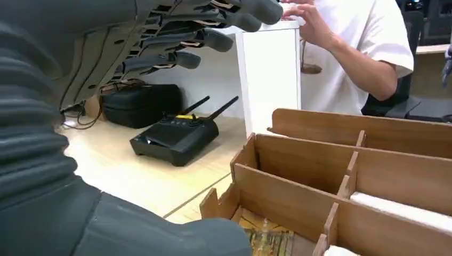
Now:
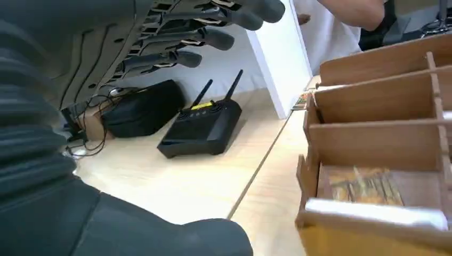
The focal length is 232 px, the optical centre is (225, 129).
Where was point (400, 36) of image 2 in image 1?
[403, 115]
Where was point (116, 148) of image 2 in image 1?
[103, 130]
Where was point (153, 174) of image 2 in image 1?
[116, 164]
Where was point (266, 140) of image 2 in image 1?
[224, 168]
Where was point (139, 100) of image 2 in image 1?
[138, 93]
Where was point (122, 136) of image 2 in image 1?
[113, 121]
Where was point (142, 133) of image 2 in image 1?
[130, 124]
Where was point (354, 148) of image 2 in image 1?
[267, 199]
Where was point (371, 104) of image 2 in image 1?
[301, 163]
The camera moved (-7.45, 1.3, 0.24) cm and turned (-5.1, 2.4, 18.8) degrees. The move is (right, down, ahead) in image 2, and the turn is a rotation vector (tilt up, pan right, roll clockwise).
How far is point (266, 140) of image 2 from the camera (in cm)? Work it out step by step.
Match in image 1: (224, 168)
Lens distortion: small
Corrected for the turn = (224, 168) rotated by (5.1, -2.4, -18.8) degrees = (224, 147)
Shift in x = 224 - 266 = -42 px
Pixels from centre = 224 - 225 = -1 px
Depth = (focal length * move right - pixels from centre * move ahead) / shift = (232 * (-7.45) - (-1) * 0.24) / (-42) = (-1728.4 - (-0.24)) / (-42) = -1728.16 / (-42) = 41.1 cm
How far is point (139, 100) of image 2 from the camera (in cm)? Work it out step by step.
Match in image 1: (138, 93)
Lens distortion: small
Corrected for the turn = (138, 93) rotated by (5.1, -2.4, -18.8) degrees = (115, 104)
Shift in x = 115 - 139 = -24 px
Pixels from centre = 115 - 225 = -110 px
Depth = (focal length * move right - pixels from centre * move ahead) / shift = (232 * (-7.45) - (-110) * 0.24) / (-24) = (-1728.4 - (-26.4)) / (-24) = -1702 / (-24) = 70.9 cm
